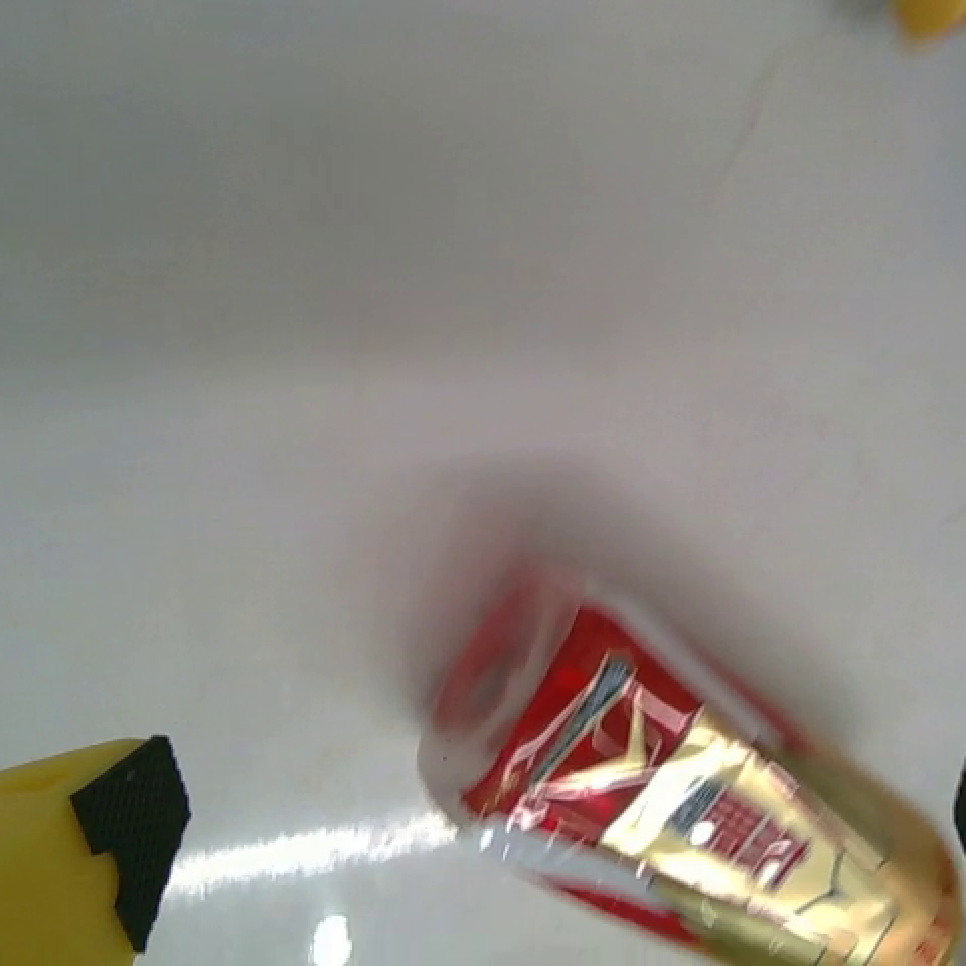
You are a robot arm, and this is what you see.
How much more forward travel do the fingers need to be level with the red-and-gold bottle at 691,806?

2.4 in ahead.

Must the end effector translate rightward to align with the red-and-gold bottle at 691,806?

yes

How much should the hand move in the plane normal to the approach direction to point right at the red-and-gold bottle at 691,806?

Move the gripper 1.2 in right and 2.9 in down.

